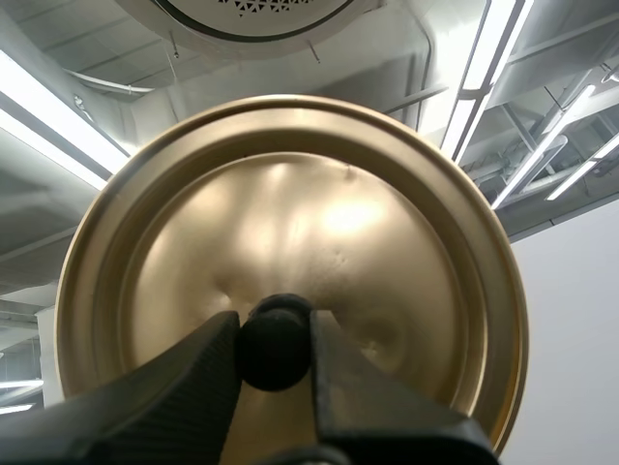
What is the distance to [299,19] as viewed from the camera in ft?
4.20

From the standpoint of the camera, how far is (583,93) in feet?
9.65

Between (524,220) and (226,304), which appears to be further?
(524,220)

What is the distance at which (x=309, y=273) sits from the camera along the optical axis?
147 millimetres

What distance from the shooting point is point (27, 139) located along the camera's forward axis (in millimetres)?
1378

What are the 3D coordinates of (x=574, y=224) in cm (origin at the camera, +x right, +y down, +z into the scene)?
(30.8, -0.9, 44.3)

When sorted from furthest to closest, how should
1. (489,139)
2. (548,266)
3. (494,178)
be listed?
1. (494,178)
2. (489,139)
3. (548,266)

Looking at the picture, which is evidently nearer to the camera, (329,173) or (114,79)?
(329,173)

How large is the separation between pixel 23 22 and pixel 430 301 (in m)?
2.77

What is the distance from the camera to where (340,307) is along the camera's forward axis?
14.5cm

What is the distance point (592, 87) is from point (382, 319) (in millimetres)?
3654

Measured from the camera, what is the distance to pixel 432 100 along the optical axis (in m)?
2.15

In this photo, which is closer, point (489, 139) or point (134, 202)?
point (134, 202)

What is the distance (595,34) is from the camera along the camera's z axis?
80.26 inches

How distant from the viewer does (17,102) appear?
4.075 feet

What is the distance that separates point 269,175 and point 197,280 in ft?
0.17

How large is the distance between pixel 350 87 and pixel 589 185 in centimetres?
459.6

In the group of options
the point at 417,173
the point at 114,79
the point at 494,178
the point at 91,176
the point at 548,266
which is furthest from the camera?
the point at 494,178

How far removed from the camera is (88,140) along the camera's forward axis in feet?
4.90

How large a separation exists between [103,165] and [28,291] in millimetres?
2659

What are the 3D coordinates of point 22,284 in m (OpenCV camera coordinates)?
(-2.124, 0.381, 2.693)

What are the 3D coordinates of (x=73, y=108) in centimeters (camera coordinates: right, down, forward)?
(-90.0, -45.7, 137.6)

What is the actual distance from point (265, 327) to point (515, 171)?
4669 mm
